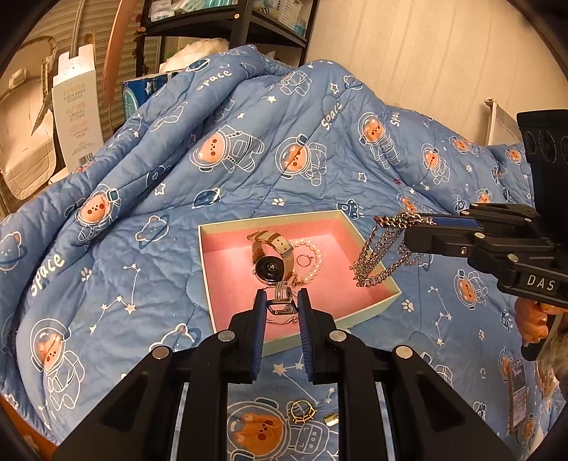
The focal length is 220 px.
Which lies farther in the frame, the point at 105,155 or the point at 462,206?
the point at 462,206

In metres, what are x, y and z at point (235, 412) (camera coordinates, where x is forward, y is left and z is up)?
(0.144, 0.043, -0.154)

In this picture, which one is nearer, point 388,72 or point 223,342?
point 223,342

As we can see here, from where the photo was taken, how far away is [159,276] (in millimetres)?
225

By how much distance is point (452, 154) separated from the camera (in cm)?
43.4

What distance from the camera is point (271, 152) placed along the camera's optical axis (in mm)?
344

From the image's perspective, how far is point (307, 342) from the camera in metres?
0.080

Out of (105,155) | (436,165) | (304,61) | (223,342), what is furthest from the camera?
(304,61)

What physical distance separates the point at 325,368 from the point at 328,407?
151 millimetres

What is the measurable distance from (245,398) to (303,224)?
0.226m

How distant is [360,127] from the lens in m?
0.387

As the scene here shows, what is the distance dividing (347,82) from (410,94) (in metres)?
0.965

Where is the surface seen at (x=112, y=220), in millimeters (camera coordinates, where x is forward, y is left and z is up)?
(235, 240, 25)

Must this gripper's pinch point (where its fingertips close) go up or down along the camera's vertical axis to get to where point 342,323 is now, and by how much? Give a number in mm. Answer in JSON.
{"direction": "down", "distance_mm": 48}

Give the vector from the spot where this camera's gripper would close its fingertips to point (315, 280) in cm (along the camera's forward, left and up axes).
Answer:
(13.9, -4.1, -1.8)

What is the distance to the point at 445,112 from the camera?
2.790 feet

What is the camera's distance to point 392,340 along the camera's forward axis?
8.72 inches

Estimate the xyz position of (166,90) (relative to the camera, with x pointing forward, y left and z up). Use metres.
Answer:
(0.303, 0.226, 0.286)

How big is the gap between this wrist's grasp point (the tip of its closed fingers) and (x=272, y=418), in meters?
0.128

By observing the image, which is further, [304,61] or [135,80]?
[304,61]

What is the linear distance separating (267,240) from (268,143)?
0.189 meters

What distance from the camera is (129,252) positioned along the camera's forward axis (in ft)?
0.759

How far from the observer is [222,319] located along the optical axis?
213 millimetres

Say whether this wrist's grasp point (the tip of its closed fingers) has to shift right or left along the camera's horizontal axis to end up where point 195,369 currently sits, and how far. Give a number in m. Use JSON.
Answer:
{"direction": "left", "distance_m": 0.029}

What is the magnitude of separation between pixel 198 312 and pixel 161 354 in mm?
159

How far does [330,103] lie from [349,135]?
3.22 inches

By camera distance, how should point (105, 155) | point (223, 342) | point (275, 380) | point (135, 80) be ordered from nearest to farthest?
point (223, 342) → point (275, 380) → point (105, 155) → point (135, 80)
